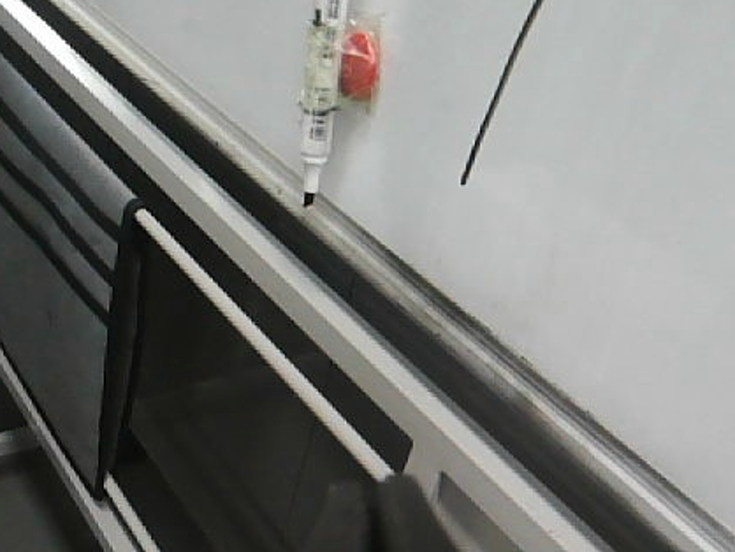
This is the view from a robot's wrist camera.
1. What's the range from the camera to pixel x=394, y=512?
The depth is 9.9 cm.
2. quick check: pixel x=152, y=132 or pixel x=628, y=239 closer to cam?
Pretty sure it's pixel x=628, y=239.
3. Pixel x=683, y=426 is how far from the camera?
Around 29.3 cm.
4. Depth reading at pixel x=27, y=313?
Estimated at 81.4 cm.
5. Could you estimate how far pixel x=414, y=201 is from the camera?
The depth is 38.1 cm.
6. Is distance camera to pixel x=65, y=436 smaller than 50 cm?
no
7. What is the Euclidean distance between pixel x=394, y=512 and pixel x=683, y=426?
They're about 22.2 cm apart.
